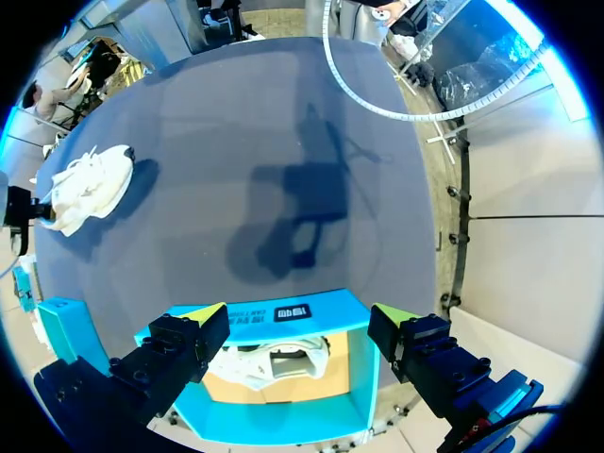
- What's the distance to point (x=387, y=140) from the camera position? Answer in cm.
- Approximately 37.1 centimetres
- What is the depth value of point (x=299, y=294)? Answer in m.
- Approximately 0.360 metres
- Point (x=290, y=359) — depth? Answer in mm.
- Approximately 306 millimetres
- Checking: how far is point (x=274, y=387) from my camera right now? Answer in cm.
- Approximately 35.5 centimetres
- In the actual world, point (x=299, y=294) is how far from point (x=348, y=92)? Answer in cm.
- Approximately 44.2 centimetres
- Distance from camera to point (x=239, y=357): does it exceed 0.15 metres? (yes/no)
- Yes
